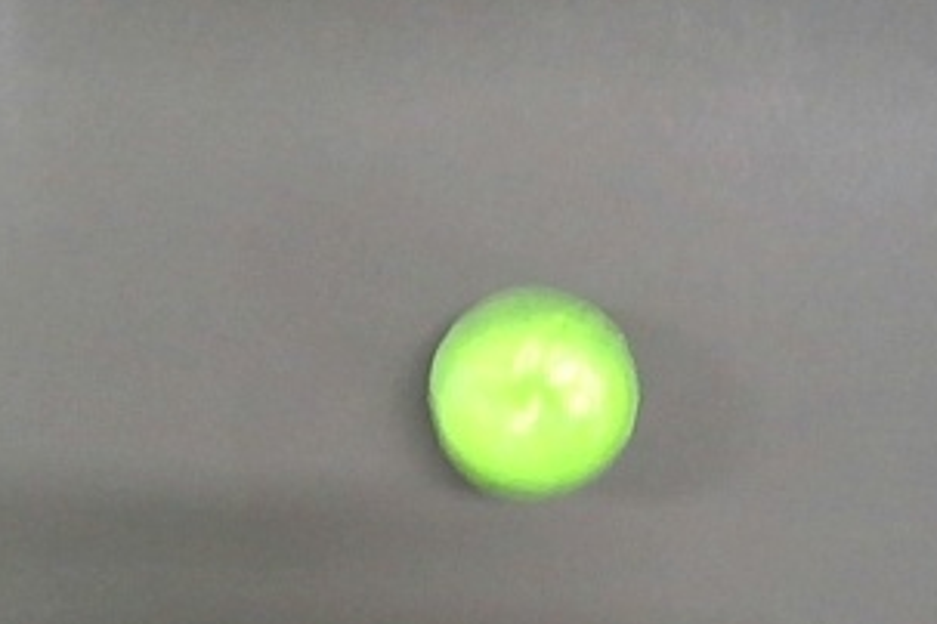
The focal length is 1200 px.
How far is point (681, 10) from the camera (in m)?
0.44
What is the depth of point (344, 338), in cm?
46.2
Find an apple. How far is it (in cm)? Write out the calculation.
Location: (536, 393)
Endpoints: (428, 393), (638, 393)
Apparent size = 638 − 428 = 210 px
Actual size ≈ 7.2 cm
Depth = focal length × actual size / apparent size = 1200 × 7.2 / 210 = 41.1 cm
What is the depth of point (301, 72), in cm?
45.2
